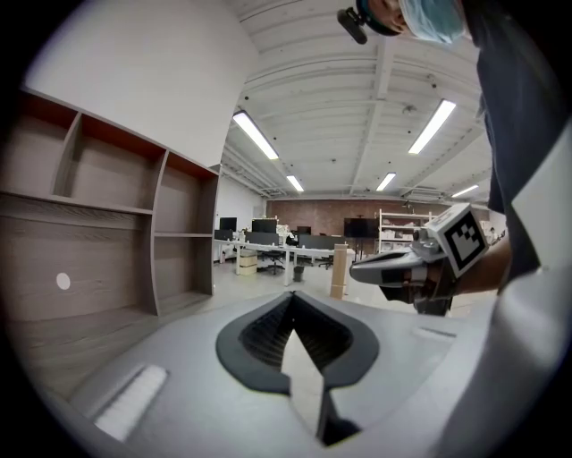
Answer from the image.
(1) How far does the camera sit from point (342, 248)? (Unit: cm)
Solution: 198 cm
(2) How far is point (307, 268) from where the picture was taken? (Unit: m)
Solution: 3.72 m
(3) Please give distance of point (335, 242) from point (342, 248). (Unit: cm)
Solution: 25 cm
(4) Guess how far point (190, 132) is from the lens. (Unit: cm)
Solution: 47 cm
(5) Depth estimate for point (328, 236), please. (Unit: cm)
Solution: 226 cm
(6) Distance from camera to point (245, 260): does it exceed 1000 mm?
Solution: Yes
